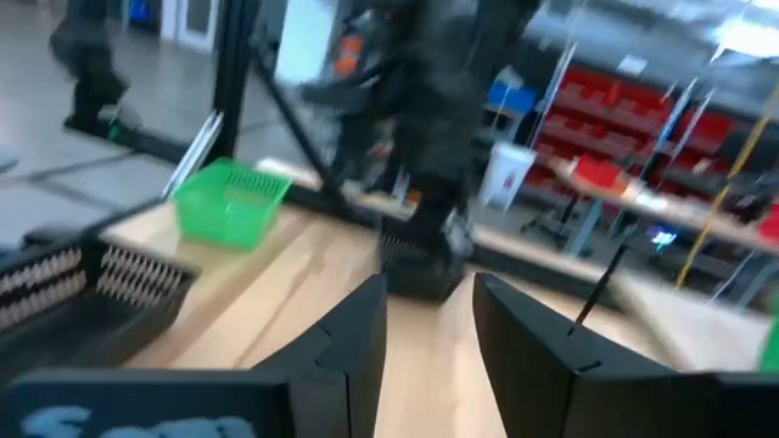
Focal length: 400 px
Prompt: The green basket at [214, 208] is the destination. Which way should the black basket at [93, 293] be pushed: left or right?
A) left
B) right
Response: B)

Prompt: As seen in this image, should the gripper go down or up to line up with the black basket at [93, 293]?
A) up
B) down
Response: B)

Prompt: Which is it in the photo: is the black basket at [93, 293] up or down from the green basket at [214, 208]?
A) up
B) down
Response: B)

